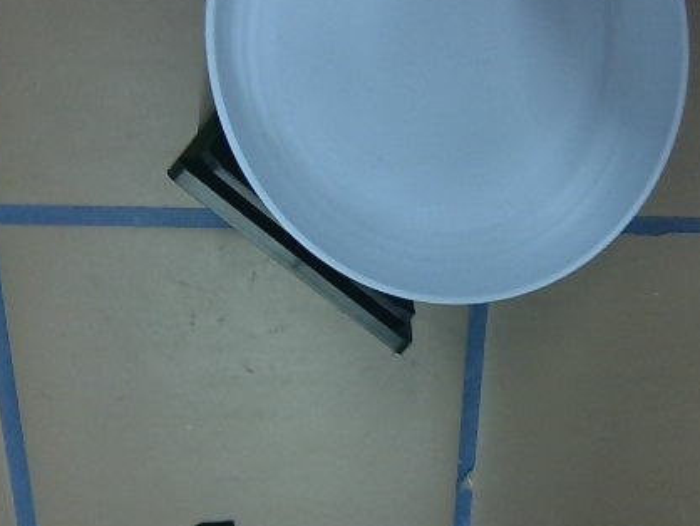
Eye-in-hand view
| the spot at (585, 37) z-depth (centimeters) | 32 |
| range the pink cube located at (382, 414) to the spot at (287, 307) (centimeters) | Not in view |
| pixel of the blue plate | (444, 72) |
